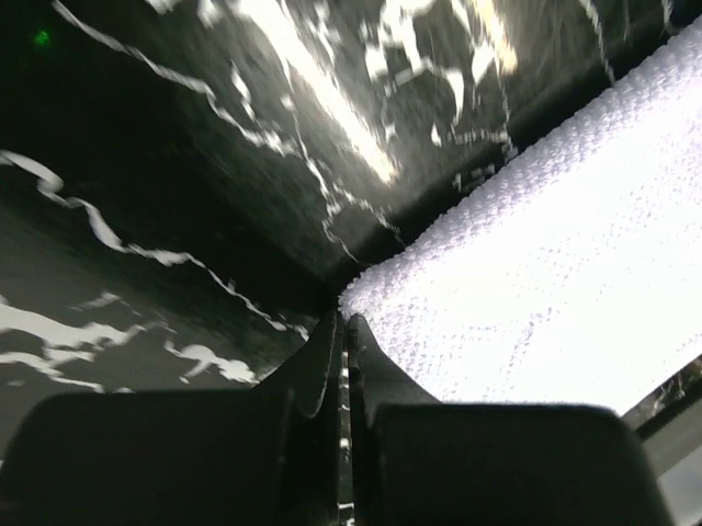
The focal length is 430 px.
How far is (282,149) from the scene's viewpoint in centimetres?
11.5

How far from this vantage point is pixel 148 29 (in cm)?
9.0

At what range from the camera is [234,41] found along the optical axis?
0.098 metres

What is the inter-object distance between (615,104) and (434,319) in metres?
0.098

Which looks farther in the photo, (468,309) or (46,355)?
(468,309)

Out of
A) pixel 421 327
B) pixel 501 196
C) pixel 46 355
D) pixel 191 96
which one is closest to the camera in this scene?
pixel 191 96

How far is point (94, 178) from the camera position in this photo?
0.102 metres

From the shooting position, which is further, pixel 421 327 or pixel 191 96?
pixel 421 327

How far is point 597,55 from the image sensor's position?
0.138m

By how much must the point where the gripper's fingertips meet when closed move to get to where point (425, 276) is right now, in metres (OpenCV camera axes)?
(0.028, -0.016, 0.005)

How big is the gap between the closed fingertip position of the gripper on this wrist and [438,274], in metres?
0.037

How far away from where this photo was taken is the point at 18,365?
0.120m

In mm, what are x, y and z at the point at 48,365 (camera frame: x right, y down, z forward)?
(-88, 29, 123)

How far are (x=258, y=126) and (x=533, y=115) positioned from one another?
0.298 feet

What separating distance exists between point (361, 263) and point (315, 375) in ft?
0.211

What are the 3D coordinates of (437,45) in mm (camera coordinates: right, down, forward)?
(23, -61, 116)

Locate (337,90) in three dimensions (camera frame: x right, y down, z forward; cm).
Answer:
(-0.4, -4.7, 11.2)

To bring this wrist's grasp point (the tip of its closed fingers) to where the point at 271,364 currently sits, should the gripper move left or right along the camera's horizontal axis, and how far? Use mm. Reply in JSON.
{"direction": "left", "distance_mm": 28}

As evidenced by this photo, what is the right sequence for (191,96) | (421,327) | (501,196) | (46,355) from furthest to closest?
1. (421,327)
2. (501,196)
3. (46,355)
4. (191,96)

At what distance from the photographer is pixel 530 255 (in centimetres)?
16.6

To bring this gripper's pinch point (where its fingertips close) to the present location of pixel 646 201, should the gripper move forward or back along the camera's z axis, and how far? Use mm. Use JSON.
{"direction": "forward", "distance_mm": 23}

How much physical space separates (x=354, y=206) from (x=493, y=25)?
0.211 ft

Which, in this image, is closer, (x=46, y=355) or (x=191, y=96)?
(x=191, y=96)

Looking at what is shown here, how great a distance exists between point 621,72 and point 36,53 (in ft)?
0.555

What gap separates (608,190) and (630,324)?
98mm

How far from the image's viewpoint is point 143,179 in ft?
0.348

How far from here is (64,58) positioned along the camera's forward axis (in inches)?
3.46
